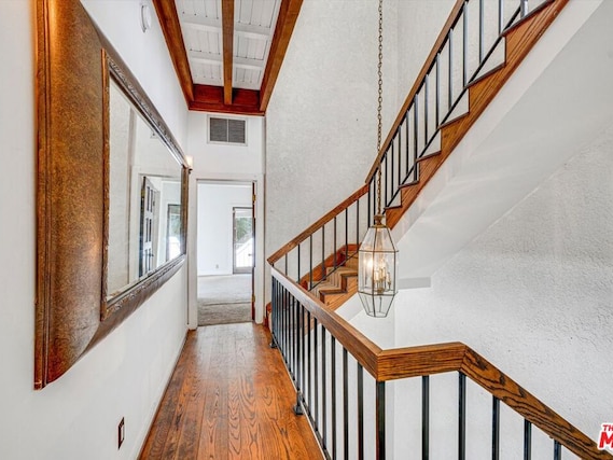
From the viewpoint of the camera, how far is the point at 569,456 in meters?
1.81

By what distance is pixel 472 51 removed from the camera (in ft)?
9.73

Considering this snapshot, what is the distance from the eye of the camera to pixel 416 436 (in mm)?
3092

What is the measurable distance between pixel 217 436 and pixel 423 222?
6.37ft

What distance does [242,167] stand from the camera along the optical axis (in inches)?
173

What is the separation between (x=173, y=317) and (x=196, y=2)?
8.76 feet

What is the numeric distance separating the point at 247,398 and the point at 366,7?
13.8 feet

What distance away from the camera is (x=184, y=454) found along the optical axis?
1.88m

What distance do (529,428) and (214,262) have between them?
853 cm

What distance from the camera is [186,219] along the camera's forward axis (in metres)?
3.63

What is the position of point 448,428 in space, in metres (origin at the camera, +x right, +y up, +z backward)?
(1.21, -1.69, -2.75)

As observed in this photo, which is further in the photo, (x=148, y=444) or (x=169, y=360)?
(x=169, y=360)

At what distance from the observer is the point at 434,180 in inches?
80.5

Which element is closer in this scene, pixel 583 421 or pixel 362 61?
pixel 583 421

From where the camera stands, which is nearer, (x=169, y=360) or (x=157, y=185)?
(x=157, y=185)

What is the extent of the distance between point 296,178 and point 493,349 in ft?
9.44

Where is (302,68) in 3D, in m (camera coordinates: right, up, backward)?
(-0.05, 2.02, -4.03)

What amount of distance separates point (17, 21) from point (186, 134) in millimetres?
3458

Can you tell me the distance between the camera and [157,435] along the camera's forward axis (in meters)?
2.02

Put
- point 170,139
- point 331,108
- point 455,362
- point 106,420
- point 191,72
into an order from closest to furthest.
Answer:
point 455,362, point 106,420, point 170,139, point 191,72, point 331,108

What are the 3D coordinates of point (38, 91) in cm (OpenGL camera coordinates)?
(-71, 37, -85)

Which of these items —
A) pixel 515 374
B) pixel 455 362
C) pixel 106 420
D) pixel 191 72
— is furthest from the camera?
pixel 191 72

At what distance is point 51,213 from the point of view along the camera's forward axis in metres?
0.88
